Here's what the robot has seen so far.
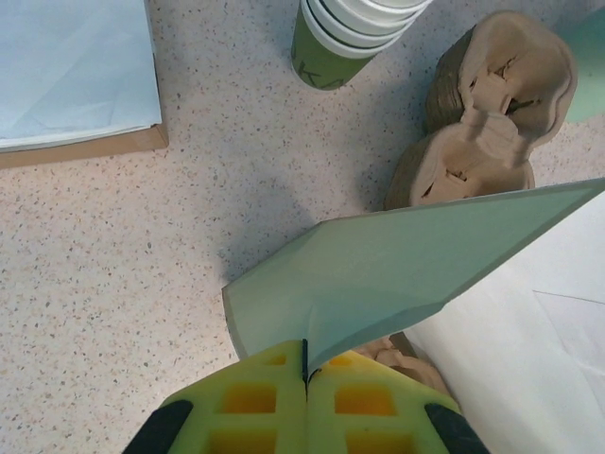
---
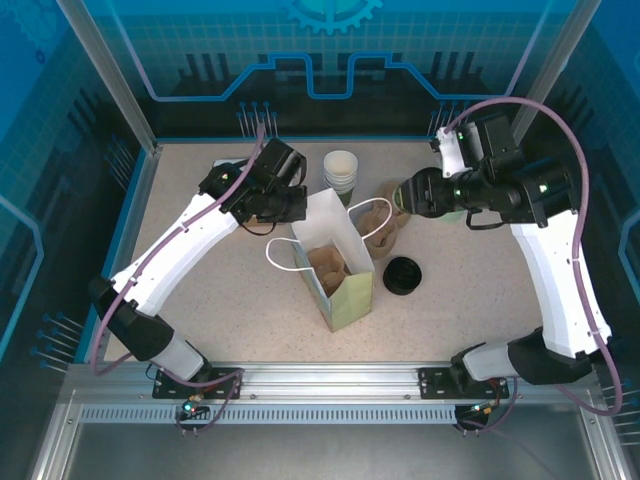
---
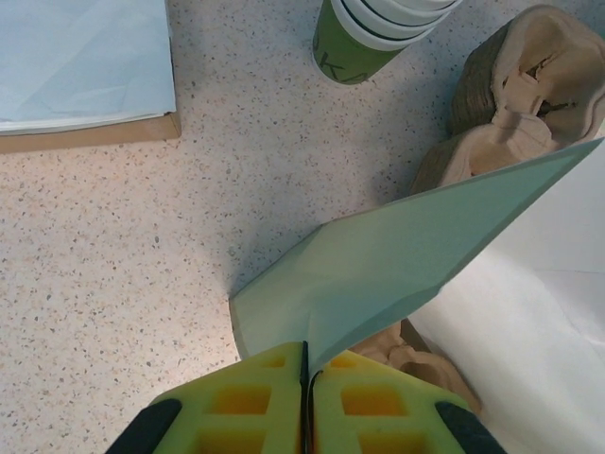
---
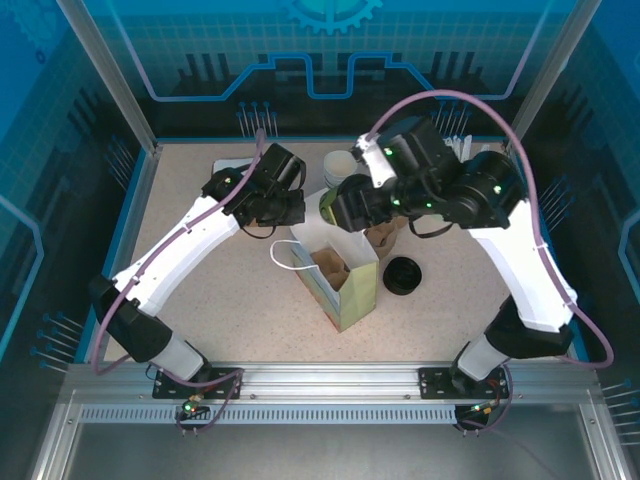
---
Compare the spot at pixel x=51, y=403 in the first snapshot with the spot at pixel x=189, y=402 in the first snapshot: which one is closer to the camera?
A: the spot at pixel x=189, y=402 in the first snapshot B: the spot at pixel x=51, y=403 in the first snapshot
A
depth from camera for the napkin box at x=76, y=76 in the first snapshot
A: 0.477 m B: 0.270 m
B
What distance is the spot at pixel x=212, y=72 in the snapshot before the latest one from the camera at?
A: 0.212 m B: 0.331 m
B
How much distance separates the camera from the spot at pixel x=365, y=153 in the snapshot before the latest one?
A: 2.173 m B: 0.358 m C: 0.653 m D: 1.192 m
B
